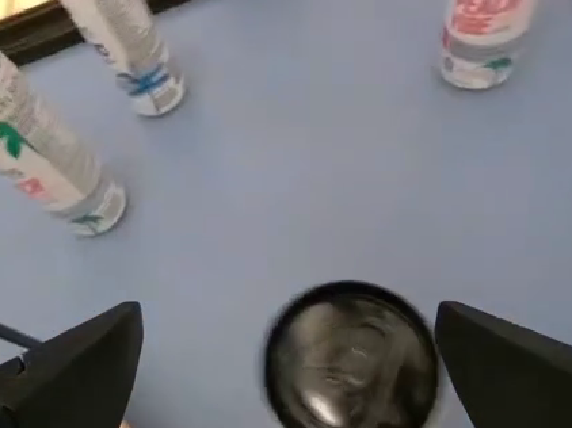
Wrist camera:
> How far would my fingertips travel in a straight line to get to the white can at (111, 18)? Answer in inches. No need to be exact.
about 12 inches
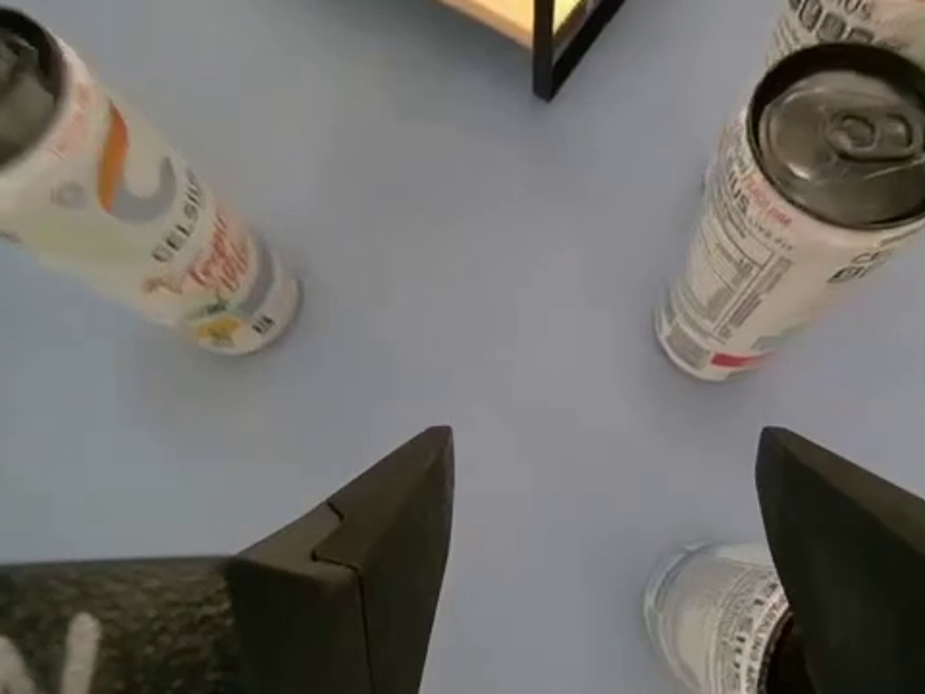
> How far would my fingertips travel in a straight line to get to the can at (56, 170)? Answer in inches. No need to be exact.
about 6 inches
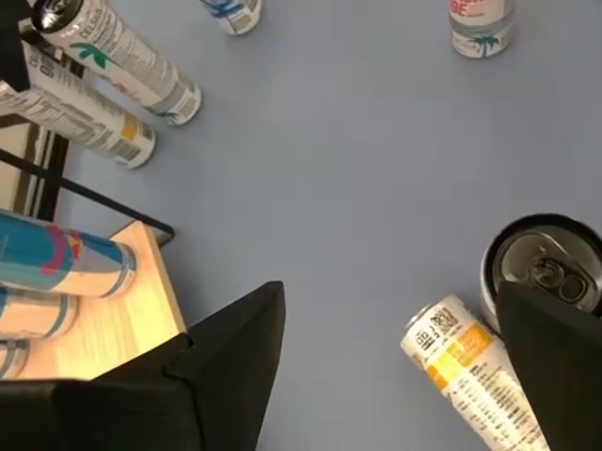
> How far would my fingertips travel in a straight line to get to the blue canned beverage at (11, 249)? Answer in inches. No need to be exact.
about 11 inches
